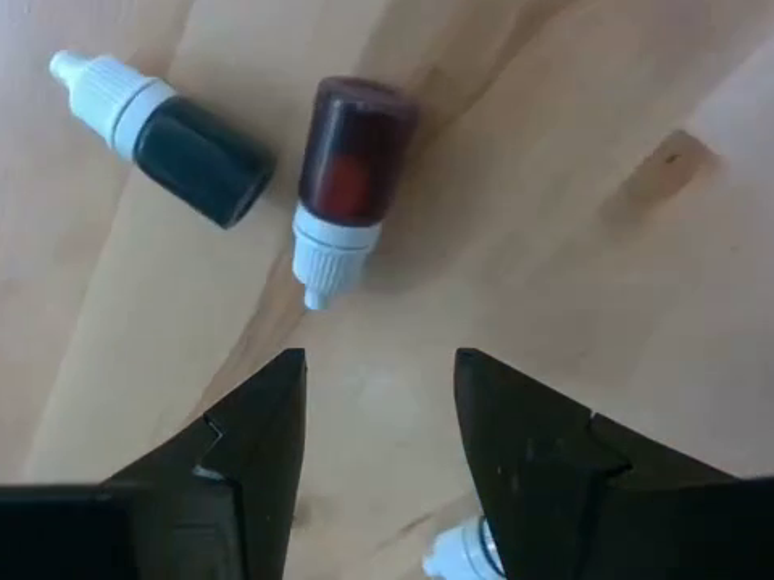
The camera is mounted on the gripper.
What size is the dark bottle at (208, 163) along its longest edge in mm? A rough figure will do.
52mm.
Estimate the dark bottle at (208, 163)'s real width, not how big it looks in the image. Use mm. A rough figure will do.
16mm.
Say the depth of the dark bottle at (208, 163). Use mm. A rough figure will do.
105mm.
